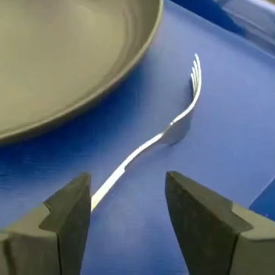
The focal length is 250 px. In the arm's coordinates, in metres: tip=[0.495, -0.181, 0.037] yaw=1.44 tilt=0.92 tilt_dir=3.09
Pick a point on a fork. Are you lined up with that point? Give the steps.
Fork: pixel (179, 121)
Spot straight below the gripper: (128, 207)
Gap right in the picture: about 0.035 m
Gap up in the picture: about 0.051 m
Picture right, in the arm's axes = (cos(yaw), sin(yaw)) = (cos(1.44), sin(1.44)) = (0.130, 0.991)
Picture up, in the arm's axes = (-sin(yaw), cos(yaw)) = (-0.991, 0.130)
Move = gap right * picture right + gap up * picture up = 0.035 * (0.130, 0.991) + 0.051 * (-0.991, 0.130) = (-0.046, 0.041) m
Target = tip + move = (0.495, -0.181) + (-0.046, 0.041) = (0.449, -0.140) m
Length of the move = sqrt((-0.046)^2 + 0.041^2) = 0.062 m
Lined up (within 0.02 m)? 0.062 >= 0.02, so no
